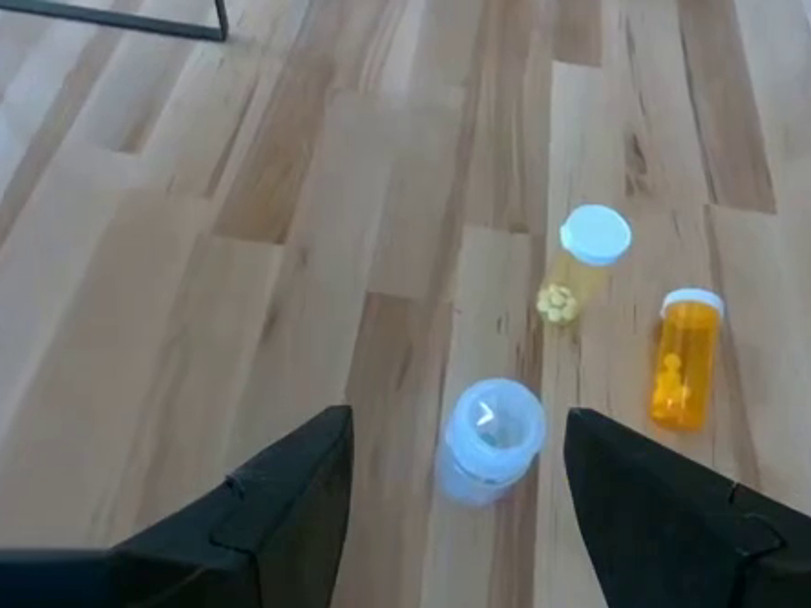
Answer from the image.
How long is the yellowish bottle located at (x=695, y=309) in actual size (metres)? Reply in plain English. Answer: Measured along its longest side, the yellowish bottle located at (x=695, y=309) is about 0.065 meters.
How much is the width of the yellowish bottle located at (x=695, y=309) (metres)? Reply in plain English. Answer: A grasp on the yellowish bottle located at (x=695, y=309) requires a jaw opening of about 0.024 meters.
